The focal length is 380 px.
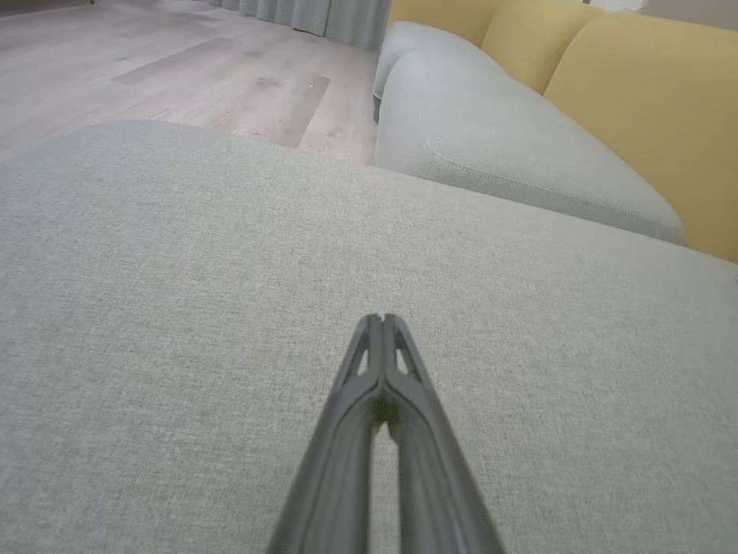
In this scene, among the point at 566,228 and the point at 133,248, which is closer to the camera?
the point at 133,248

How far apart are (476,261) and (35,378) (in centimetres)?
26.6

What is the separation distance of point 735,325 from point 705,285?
0.229ft

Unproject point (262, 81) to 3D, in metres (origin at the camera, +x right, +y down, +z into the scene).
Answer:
(-0.509, -0.934, 1.835)

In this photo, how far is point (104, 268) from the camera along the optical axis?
0.679 feet

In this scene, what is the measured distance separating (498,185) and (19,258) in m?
0.598

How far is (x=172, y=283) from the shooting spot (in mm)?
208

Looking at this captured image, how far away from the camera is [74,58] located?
58.39 inches

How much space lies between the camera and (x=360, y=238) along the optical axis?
0.908 feet

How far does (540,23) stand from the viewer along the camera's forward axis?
167.6cm

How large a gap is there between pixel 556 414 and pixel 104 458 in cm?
20.9

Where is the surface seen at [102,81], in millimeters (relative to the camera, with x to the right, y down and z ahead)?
(-968, -712, 1377)

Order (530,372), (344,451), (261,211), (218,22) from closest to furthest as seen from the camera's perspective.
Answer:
(344,451) < (530,372) < (261,211) < (218,22)

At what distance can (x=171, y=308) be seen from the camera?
0.195 metres

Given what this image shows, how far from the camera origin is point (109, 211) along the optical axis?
0.810ft

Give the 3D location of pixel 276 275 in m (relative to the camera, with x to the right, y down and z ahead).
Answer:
(-0.056, -0.001, 0.228)

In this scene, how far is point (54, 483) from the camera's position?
129 millimetres

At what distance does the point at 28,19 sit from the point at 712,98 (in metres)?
2.694

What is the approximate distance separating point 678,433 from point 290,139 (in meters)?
1.392

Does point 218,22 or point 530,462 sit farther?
point 218,22

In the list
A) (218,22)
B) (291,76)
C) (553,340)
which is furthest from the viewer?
(218,22)

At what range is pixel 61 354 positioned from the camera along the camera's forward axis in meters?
0.164

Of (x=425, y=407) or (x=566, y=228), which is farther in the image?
(x=566, y=228)
